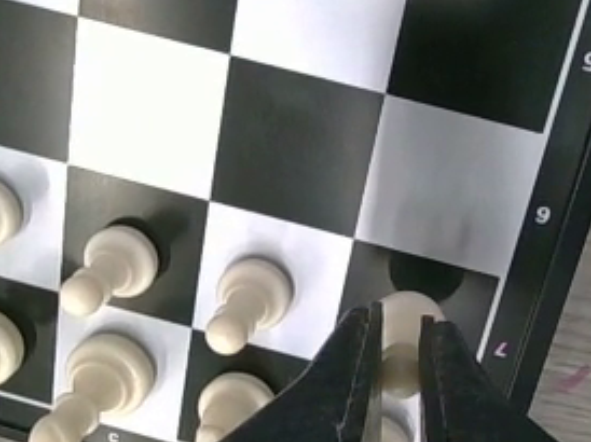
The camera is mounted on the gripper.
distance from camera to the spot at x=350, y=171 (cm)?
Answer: The estimated depth of the spot at x=350, y=171 from the camera is 17.2 centimetres.
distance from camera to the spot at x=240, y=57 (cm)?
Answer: The estimated depth of the spot at x=240, y=57 from the camera is 16.9 centimetres.
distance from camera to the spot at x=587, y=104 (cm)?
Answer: The estimated depth of the spot at x=587, y=104 from the camera is 15.5 centimetres.
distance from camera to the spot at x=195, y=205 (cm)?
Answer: The estimated depth of the spot at x=195, y=205 from the camera is 18.3 centimetres.
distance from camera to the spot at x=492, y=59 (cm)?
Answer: The estimated depth of the spot at x=492, y=59 from the camera is 15.6 centimetres.
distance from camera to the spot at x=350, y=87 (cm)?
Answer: The estimated depth of the spot at x=350, y=87 from the camera is 16.5 centimetres.
